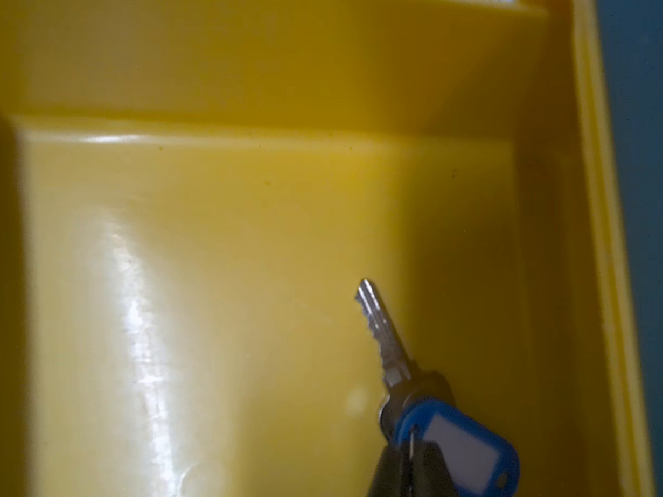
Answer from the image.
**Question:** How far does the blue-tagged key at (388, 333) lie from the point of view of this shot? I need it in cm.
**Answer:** about 11.3 cm

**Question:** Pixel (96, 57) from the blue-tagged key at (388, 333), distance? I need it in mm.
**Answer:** about 94 mm

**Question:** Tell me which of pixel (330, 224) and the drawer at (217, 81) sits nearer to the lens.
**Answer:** the drawer at (217, 81)

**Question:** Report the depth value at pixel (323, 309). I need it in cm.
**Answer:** about 11.2 cm

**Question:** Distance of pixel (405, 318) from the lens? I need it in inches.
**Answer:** about 4.5 in

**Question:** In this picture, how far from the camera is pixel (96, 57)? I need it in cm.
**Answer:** about 8.8 cm

